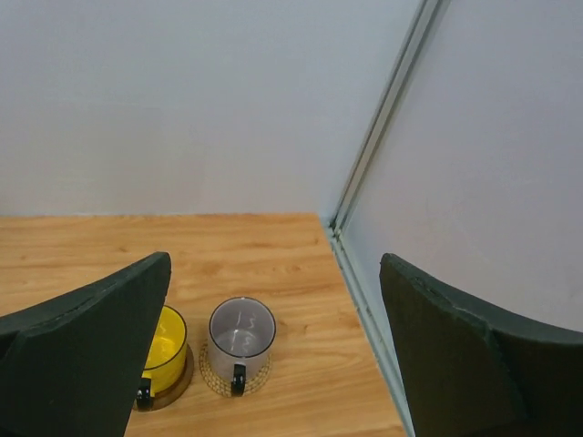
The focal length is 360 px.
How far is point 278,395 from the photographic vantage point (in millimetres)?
505

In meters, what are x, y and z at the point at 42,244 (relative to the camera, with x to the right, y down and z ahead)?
(-0.423, 0.049, 0.601)

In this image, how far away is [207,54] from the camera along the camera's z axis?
0.515 meters

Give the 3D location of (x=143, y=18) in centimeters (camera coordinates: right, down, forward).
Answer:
(-19.3, -26.2, 46.5)

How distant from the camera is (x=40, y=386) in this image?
2.86 inches

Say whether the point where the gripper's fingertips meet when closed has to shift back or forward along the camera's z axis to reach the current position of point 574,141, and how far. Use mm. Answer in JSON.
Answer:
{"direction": "forward", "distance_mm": 196}

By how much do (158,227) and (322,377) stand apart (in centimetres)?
40.5

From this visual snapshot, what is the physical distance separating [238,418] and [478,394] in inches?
18.70

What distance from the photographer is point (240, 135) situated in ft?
2.046

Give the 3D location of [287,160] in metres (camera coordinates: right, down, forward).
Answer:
(-0.003, -0.107, 0.686)

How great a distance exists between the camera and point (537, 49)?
380mm

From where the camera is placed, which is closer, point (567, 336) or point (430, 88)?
point (567, 336)

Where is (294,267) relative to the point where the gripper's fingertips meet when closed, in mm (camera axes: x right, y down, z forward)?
(17, 79, 536)

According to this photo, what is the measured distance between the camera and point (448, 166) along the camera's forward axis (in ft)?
1.655

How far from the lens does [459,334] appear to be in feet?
0.268

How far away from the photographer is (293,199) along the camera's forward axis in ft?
2.510

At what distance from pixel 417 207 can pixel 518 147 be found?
0.190 meters

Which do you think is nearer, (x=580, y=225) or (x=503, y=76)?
(x=580, y=225)

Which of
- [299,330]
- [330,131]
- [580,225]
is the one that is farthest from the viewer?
[330,131]

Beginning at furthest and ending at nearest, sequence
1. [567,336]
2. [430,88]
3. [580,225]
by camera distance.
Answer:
[430,88] > [580,225] > [567,336]

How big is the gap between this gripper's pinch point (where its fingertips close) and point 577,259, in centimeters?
34.8

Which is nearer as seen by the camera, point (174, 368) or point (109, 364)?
point (109, 364)

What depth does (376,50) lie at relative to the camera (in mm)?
565

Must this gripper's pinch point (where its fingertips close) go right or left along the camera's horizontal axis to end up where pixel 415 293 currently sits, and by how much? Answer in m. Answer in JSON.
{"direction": "right", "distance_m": 0.045}

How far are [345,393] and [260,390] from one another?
0.425ft

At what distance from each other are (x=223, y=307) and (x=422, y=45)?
49.9 centimetres

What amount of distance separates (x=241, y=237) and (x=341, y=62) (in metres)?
0.371
